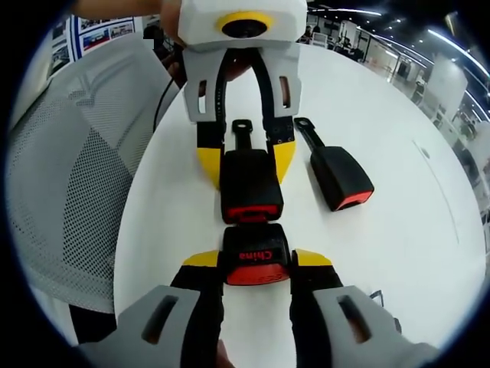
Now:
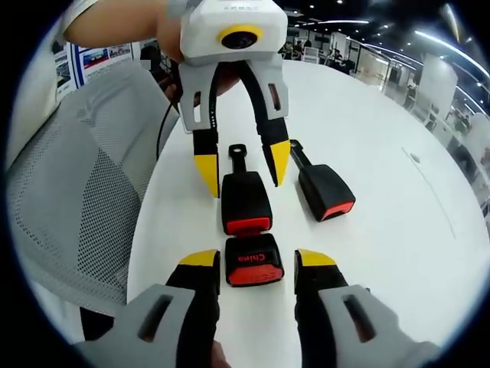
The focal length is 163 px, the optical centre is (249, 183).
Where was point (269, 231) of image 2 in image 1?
[278, 220]
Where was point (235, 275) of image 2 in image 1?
[236, 274]
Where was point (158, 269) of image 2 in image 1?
[147, 261]
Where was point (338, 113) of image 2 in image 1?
[350, 97]
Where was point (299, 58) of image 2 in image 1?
[307, 43]
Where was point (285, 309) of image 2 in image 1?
hidden
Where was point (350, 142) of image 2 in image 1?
[363, 127]
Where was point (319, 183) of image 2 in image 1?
[335, 168]
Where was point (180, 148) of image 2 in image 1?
[178, 124]
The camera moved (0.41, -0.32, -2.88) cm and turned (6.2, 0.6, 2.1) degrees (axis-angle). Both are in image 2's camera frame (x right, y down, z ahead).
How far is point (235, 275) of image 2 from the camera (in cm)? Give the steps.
Same point in image 1: (236, 274)
Lens distortion: too large to triangulate
Estimated depth ≈ 12.2 cm
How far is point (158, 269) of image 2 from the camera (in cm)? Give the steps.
Same point in image 1: (147, 261)
Lens distortion: too large to triangulate
Estimated depth ≈ 14.2 cm
